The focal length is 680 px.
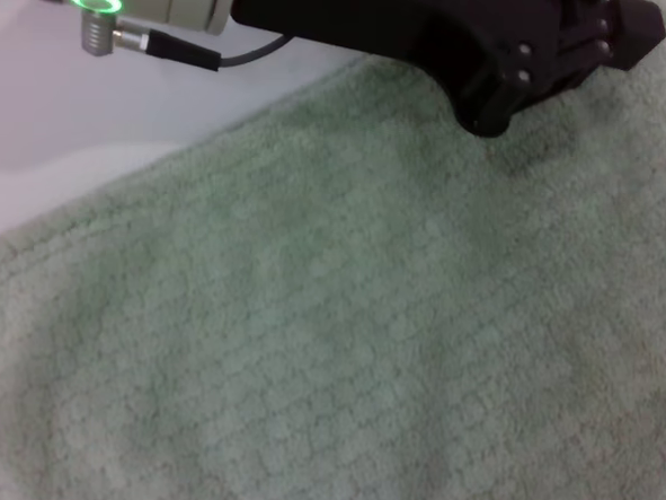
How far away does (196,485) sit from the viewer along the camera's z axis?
8.78 inches

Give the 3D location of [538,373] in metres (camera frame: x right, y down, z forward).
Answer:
(0.067, 0.040, 0.225)

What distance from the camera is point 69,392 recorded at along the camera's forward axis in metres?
0.239

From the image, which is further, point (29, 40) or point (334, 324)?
point (29, 40)

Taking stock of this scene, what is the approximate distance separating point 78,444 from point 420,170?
0.505 ft

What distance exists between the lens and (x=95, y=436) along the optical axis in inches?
9.14

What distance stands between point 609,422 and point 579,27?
0.411ft

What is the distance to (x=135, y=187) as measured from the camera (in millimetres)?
266

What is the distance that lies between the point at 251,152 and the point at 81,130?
0.237 feet

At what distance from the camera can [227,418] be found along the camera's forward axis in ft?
0.753

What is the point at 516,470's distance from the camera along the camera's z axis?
215mm

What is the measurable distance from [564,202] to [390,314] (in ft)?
0.244

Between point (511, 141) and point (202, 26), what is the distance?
0.400ft

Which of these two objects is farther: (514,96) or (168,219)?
(168,219)

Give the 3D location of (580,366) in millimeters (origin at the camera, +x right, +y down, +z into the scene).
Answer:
(81, 38, 224)

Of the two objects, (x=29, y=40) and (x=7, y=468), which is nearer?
(x=7, y=468)

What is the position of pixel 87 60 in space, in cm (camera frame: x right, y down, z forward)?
(-10.4, -8.0, 29.3)

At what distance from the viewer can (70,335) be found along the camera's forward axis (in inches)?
9.67

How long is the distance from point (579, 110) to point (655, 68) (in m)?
0.034

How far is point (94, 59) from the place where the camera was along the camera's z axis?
293 millimetres

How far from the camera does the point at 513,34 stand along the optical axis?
0.668 ft
